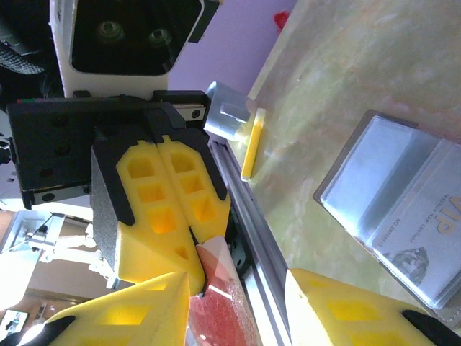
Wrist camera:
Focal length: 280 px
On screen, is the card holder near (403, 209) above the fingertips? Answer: yes
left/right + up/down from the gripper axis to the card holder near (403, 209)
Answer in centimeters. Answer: right: 12.1 cm / down: 3.5 cm
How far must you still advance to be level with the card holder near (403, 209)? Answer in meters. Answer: roughly 0.102 m
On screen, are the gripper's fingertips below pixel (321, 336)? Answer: no
